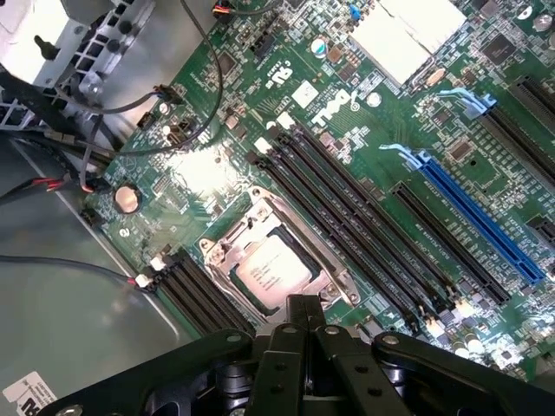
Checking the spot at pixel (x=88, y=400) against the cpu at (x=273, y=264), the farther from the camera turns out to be the cpu at (x=273, y=264).
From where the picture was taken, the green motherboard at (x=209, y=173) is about 9.4 in away.
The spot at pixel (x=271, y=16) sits 8.2 in from the camera.
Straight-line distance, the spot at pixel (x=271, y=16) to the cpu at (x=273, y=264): 6.2 in.
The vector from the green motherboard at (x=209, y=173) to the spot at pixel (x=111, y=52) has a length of 4.9 in.
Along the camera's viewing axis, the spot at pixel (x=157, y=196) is 10.0 in out.
